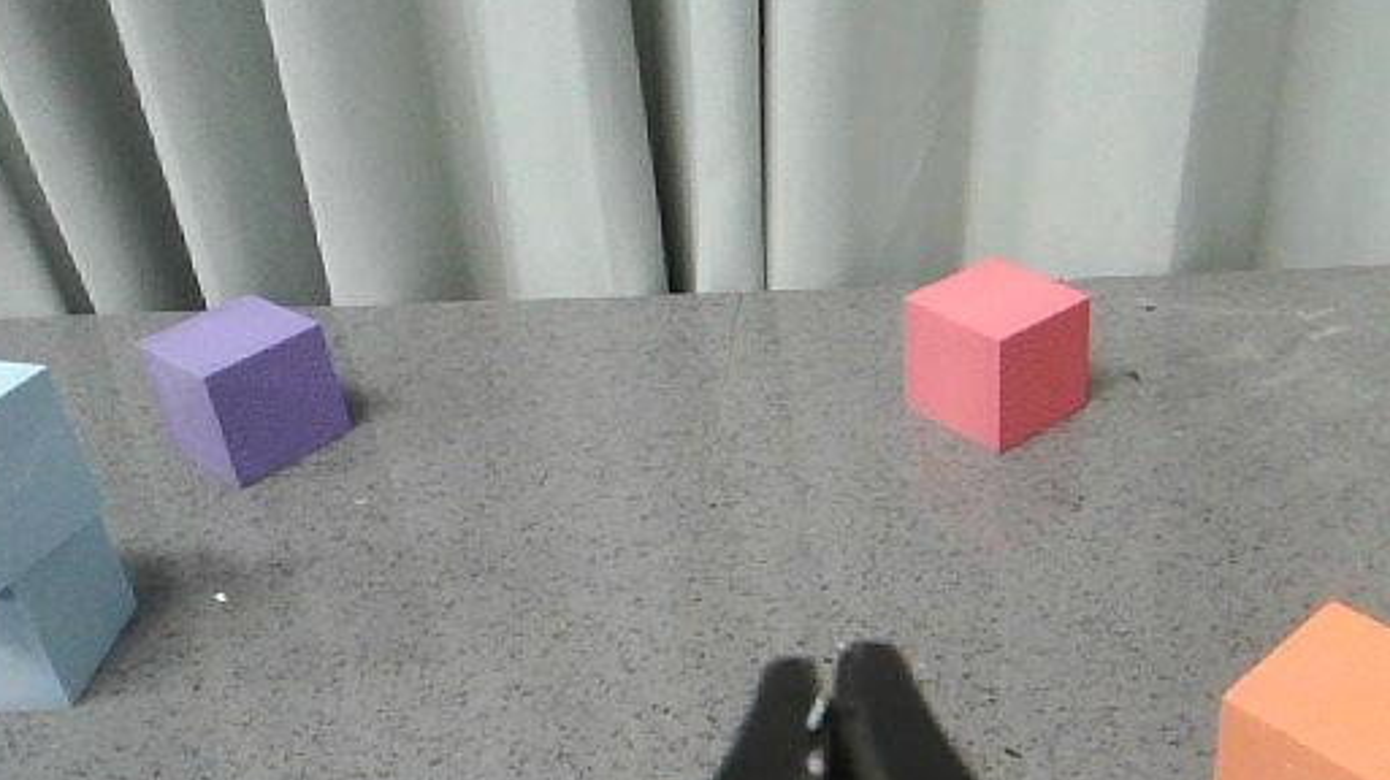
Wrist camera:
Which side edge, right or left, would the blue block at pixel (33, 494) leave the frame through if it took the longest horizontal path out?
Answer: Right
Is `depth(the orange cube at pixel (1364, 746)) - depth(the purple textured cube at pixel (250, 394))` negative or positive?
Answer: Negative
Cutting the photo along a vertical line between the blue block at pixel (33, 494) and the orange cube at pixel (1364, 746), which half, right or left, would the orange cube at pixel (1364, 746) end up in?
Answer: Right
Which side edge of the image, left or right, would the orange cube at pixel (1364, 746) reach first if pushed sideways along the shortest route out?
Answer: Right
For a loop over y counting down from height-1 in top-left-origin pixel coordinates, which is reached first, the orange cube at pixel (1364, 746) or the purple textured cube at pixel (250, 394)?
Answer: The orange cube
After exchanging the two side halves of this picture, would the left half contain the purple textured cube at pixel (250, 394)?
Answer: No
